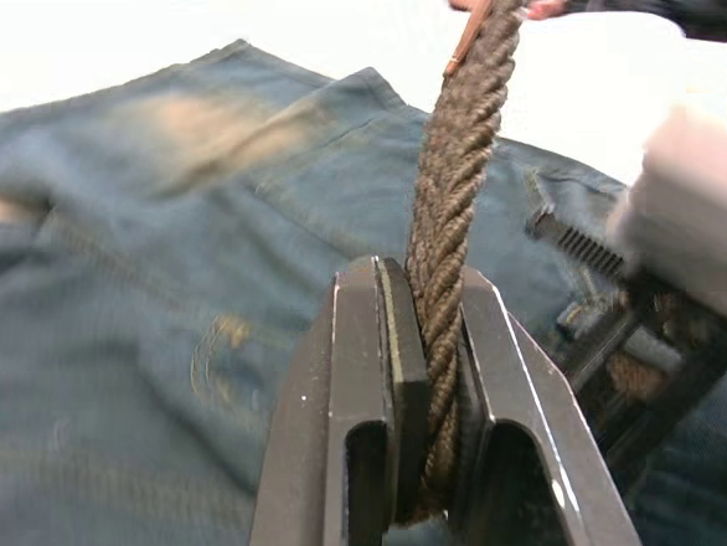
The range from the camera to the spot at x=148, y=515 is 170 mm.
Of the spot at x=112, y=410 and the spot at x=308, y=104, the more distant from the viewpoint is the spot at x=308, y=104.
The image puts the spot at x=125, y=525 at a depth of 167 mm.
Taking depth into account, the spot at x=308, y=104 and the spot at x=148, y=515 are 313 mm apart.
